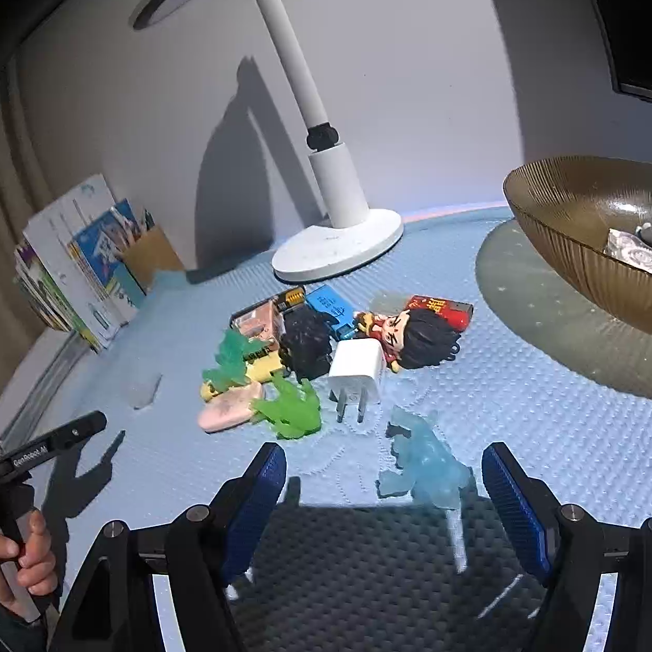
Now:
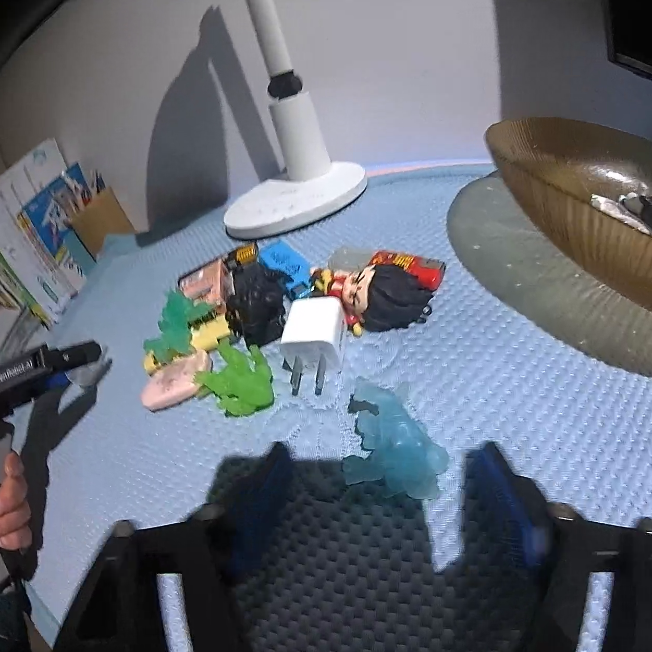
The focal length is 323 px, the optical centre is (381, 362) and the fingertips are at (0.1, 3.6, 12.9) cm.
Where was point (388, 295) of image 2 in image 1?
[421, 336]
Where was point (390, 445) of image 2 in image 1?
[419, 462]
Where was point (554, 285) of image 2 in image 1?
[571, 322]
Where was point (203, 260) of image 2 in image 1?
[254, 300]
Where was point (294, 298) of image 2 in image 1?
[339, 338]
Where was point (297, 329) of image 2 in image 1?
[342, 365]
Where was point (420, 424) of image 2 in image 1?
[446, 445]
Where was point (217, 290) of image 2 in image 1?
[270, 328]
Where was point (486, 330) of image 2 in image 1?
[508, 365]
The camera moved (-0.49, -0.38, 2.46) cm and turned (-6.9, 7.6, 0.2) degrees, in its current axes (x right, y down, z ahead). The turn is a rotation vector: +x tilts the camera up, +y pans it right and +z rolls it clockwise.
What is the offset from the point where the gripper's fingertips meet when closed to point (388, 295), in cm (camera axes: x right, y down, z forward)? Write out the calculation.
Same point in image 1: (421, 336)
Lens distortion: small
Without the rotation = (421, 336) rotated by (6.9, -7.6, -0.2) degrees = (378, 297)
Parallax in x = 378 - 388 = -10 px
Pixels from centre = 378 - 381 = -3 px
Depth = (focal length * move right - pixels from centre * move ahead) / parallax = (323 * (-0.49) - (-3) * 2.46) / (-10) = (-158.27 - (-7.38)) / (-10) = -150.89 / (-10) = 15.1 cm
Right of the camera = (x - centre x) * depth / focal length = (388 - 381) * 15.1 / 323 = 0.3 cm
Down from the camera = (y - centre y) * depth / focal length = (295 - 362) * 15.1 / 323 = -3.1 cm
From the fingertips = (right, down, depth) - fingertips = (0.3, -3.1, 15.1) - (0.1, 3.6, 12.9) = (0.2, -6.7, 2.2) cm
Would the fingertips close on that exact spot? no
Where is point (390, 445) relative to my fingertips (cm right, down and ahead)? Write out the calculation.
Same point in image 1: (419, 462)
Lens distortion: too large to triangulate
Depth ≈ 12.4 cm
Right of the camera = (x - centre x) * depth / focal length = (390 - 381) * 12.4 / 323 = 0.3 cm
Down from the camera = (y - centre y) * depth / focal length = (445 - 362) * 12.4 / 323 = 3.2 cm
From the fingertips = (right, down, depth) - fingertips = (0.3, 3.2, 12.4) - (0.1, 3.6, 12.9) = (0.2, -0.4, -0.5) cm
Would the fingertips close on that exact spot? yes
